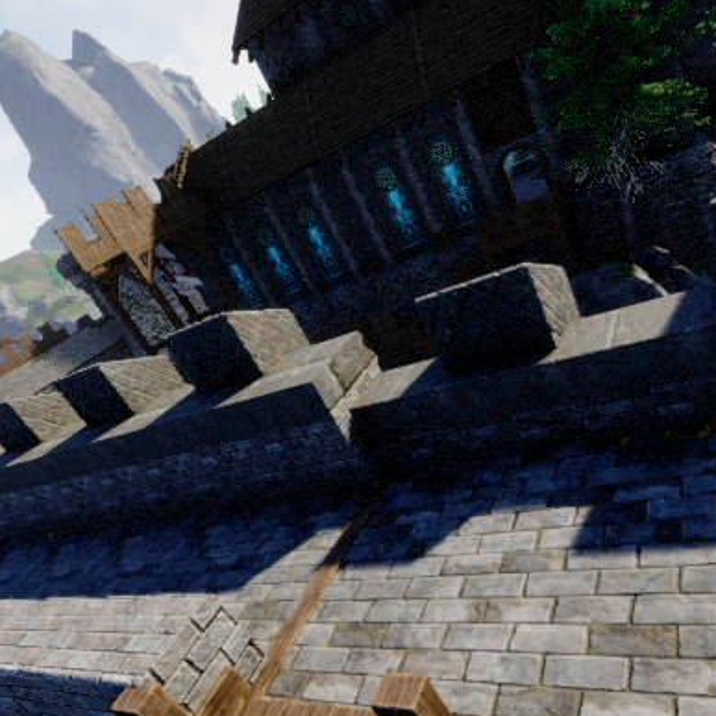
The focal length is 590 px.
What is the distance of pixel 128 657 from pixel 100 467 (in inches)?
225

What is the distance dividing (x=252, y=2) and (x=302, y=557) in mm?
31059

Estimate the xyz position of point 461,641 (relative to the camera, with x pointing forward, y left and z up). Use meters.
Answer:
(4.63, -0.87, -2.37)

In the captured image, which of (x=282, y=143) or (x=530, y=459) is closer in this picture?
(x=530, y=459)

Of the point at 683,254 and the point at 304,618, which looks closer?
the point at 304,618

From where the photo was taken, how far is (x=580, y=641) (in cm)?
408

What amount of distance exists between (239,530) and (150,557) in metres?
1.69

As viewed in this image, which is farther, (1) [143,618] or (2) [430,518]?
(2) [430,518]

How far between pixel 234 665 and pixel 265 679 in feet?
1.13

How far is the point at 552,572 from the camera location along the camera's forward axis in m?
4.81

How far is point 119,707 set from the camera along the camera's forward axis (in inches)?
176

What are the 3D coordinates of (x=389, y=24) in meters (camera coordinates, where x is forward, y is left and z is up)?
(28.52, -1.59, 14.49)

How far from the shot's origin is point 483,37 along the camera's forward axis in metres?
24.5

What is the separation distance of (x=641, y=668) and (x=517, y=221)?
2200cm

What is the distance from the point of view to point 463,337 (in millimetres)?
6656

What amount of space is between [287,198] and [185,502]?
2433 centimetres

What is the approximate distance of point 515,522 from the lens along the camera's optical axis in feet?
18.6

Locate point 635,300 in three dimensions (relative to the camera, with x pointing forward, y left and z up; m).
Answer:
(21.10, -10.12, 2.03)

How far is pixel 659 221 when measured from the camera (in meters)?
23.8

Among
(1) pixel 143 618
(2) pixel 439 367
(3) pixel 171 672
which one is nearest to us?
(3) pixel 171 672

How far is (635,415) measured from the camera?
589 cm

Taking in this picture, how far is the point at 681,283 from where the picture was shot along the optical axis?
2213 cm

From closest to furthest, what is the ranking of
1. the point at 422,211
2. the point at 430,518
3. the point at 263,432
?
the point at 430,518 → the point at 263,432 → the point at 422,211
